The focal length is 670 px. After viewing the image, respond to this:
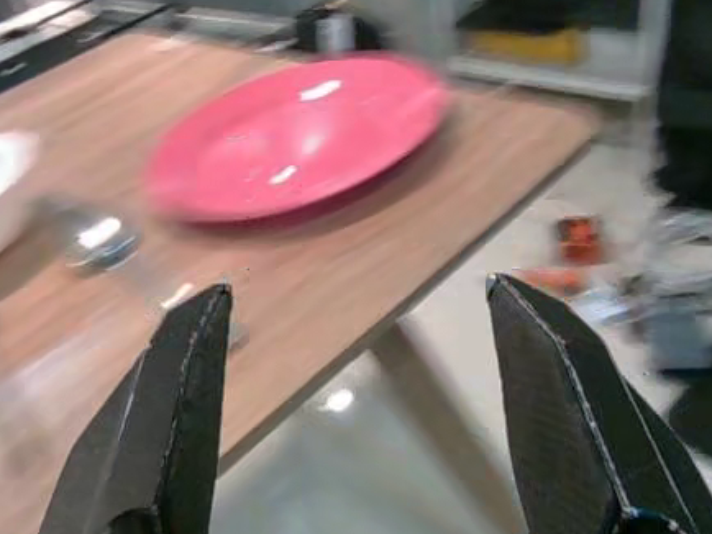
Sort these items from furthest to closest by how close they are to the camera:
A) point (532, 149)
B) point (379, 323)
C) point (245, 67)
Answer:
point (245, 67)
point (532, 149)
point (379, 323)

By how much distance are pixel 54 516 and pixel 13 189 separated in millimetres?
396

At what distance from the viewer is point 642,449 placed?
0.242 ft

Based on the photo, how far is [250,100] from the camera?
1.690ft

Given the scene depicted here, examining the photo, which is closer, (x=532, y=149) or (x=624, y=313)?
(x=532, y=149)

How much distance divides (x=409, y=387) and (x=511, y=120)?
0.217 m

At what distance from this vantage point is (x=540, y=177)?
1.185 feet

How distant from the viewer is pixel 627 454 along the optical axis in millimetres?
73

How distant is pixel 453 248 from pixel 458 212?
2.9 cm

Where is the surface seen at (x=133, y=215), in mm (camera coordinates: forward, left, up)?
(439, 149, 35)

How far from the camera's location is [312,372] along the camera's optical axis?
29.4cm

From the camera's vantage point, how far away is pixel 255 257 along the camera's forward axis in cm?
36.8

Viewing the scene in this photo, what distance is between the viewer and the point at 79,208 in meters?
0.467

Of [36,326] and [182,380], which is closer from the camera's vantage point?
[182,380]

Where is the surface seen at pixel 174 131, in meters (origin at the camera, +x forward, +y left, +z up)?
(0.488, 0.136, 0.102)

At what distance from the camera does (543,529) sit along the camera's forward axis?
87 mm

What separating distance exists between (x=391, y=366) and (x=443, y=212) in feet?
0.561

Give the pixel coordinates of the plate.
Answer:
[294,131]
